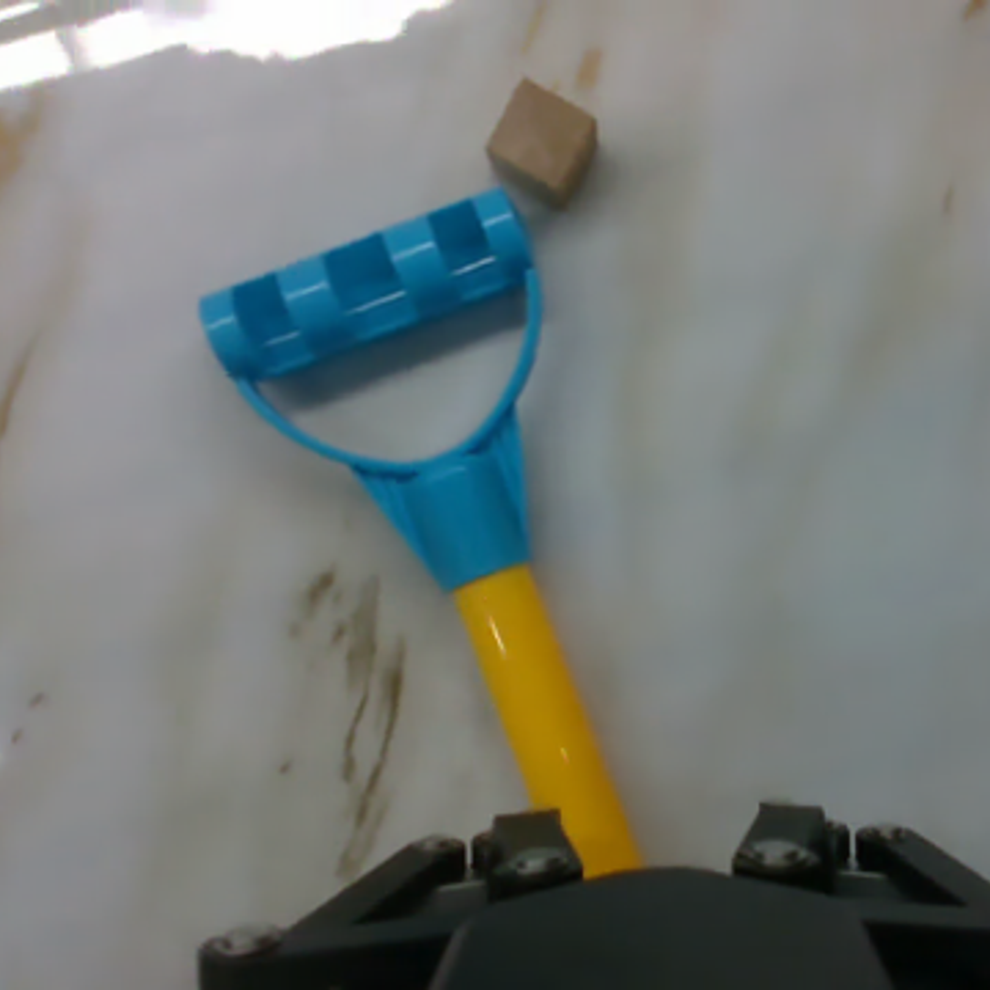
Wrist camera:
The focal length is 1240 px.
1. Is the tiny tan cube at <545, 136> small enough across to fit a 1 centimeter opening? Reply YES or NO.
NO
2. Find the distance between the tiny tan cube at <545, 136> and the camera. Use cm.
28.8 centimeters
